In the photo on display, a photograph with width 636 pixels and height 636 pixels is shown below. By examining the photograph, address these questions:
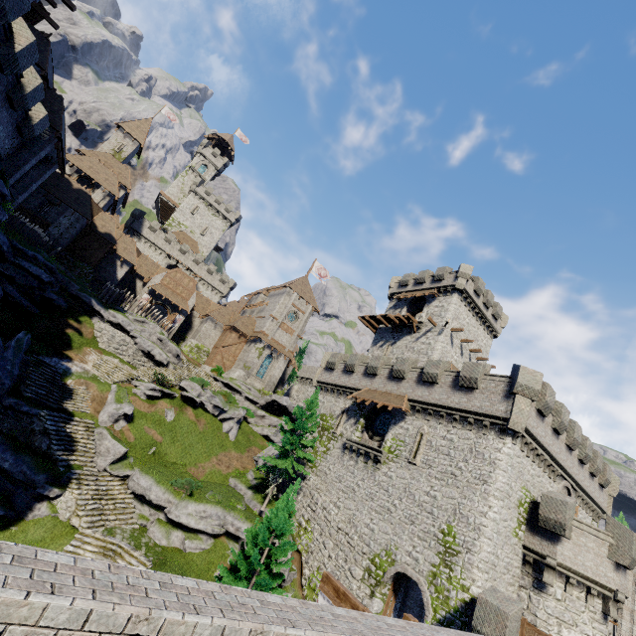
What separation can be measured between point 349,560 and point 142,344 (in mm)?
27936

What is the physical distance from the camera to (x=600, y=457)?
85.6ft

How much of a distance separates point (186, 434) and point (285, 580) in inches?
583

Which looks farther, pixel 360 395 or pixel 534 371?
pixel 360 395

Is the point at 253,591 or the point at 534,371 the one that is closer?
the point at 253,591

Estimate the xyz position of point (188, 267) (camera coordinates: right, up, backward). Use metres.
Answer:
(-23.77, 9.20, -58.28)

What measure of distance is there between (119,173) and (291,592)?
51236mm

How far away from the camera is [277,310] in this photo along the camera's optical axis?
4731cm

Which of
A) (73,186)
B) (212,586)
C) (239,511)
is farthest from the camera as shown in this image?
(73,186)

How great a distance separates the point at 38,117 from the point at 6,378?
16128mm

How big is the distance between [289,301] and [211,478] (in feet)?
87.6

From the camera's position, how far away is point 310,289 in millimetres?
52594

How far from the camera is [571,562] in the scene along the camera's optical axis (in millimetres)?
17609

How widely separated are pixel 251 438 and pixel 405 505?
2048cm

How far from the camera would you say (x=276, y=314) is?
155 feet

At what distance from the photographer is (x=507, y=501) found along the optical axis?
18109 mm

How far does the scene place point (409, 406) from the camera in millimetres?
24750

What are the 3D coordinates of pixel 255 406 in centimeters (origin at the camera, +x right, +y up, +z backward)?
(-809, -1159, -4144)

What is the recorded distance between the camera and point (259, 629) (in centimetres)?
486

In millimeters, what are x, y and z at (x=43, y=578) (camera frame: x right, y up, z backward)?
(-3168, -3007, -3666)

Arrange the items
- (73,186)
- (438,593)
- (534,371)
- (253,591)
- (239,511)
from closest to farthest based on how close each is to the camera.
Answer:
(253,591)
(438,593)
(534,371)
(239,511)
(73,186)

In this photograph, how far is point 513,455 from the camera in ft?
61.6
